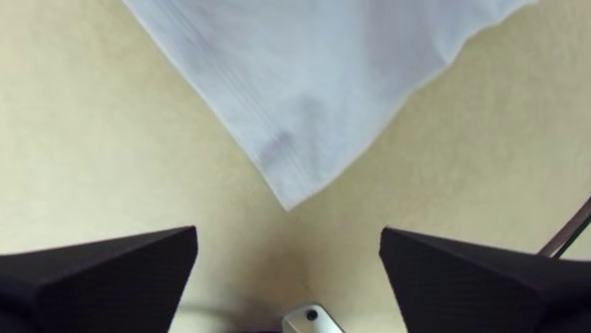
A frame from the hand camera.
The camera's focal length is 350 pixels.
Depth reading at point (101, 188)? Approx. 0.174 m.
does point (573, 5) sit further than 0.4 m away from the lens No.
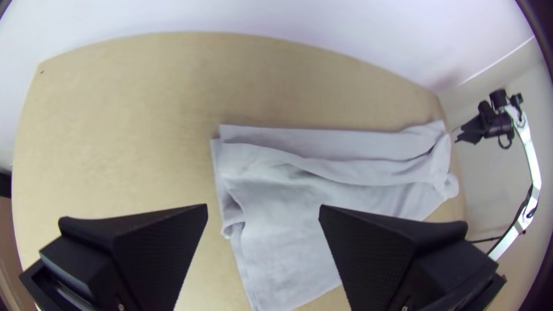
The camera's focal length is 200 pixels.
Depth reading at point (250, 8)? Approx. 0.230 m.
does point (367, 160) sit further than 0.1 m away from the lens Yes.
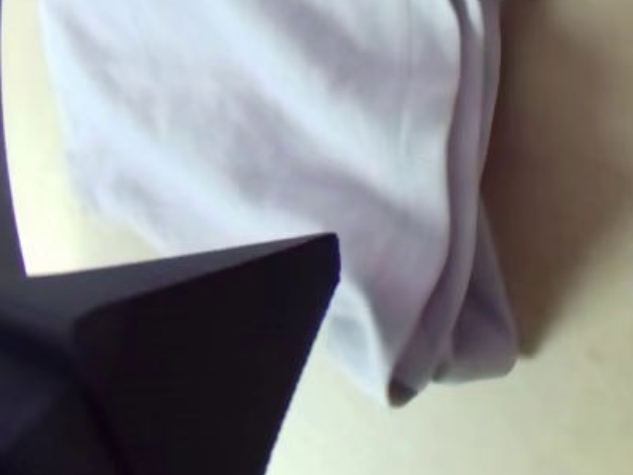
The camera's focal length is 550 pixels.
Depth reading at point (359, 445)? Approx. 0.236 m.
does point (632, 225) sit further than 0.05 m away from the lens Yes.
